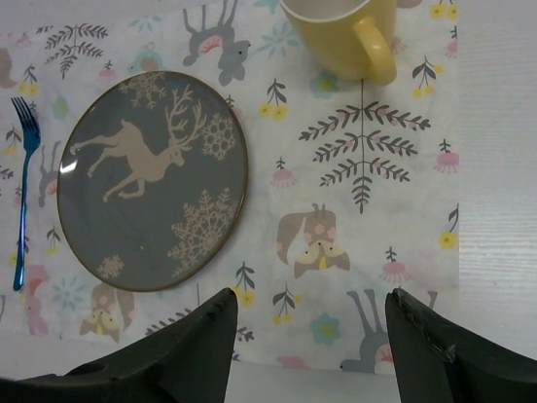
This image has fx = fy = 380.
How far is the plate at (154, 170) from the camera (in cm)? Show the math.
Physical size ~ 21.1 cm
Edges: (130, 289), (173, 72)
Size in pixels = sqrt((173 - 130)**2 + (289 - 72)**2) = 221 px
Depth = focal length * physical size / size in pixels = 380 * 21.1 / 221 = 36.3 cm
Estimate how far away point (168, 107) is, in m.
0.37
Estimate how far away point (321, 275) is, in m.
0.33
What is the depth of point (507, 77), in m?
0.30
